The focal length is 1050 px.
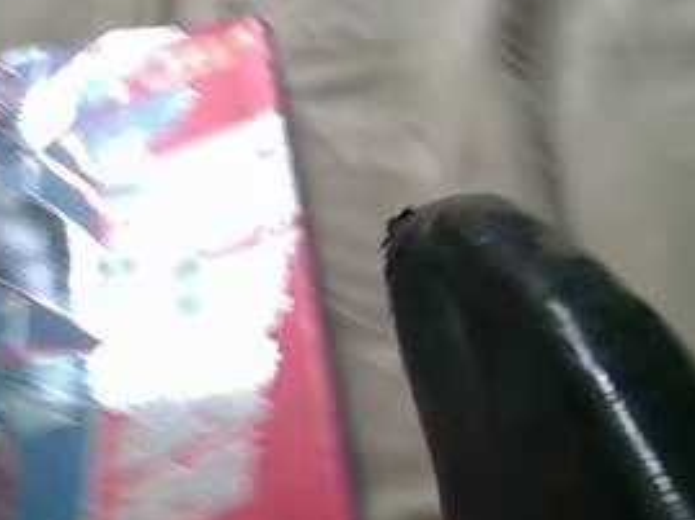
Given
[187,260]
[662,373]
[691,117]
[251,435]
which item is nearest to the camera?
[662,373]

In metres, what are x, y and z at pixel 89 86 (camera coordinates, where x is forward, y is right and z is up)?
(0.314, -0.079, 0.053)

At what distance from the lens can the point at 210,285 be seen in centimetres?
24.9

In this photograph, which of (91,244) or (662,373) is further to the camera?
(91,244)

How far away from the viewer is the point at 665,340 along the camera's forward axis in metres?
0.072

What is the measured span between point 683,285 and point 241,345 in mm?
107

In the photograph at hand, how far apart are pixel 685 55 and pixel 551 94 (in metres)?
0.046

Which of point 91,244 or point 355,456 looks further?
point 91,244

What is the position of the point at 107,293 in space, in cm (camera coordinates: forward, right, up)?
(24.8, -5.9, -0.8)

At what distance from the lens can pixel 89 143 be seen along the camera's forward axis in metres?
0.293

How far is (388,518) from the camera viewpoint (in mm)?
210

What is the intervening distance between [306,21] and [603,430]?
30.0cm

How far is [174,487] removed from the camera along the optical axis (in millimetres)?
207

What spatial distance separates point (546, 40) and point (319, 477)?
0.607 feet

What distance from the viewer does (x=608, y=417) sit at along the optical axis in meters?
0.067

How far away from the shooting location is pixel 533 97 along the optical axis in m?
0.319

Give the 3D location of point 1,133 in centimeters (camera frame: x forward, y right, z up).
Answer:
(29.9, -10.3, 3.8)

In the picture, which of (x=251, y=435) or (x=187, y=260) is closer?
(x=251, y=435)

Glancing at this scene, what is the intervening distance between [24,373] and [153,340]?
0.031 metres

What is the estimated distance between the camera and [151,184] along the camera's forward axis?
27.9 cm

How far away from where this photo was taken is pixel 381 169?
293 mm

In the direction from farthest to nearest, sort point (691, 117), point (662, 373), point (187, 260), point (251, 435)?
1. point (691, 117)
2. point (187, 260)
3. point (251, 435)
4. point (662, 373)

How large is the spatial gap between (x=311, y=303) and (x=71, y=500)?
7.4 cm
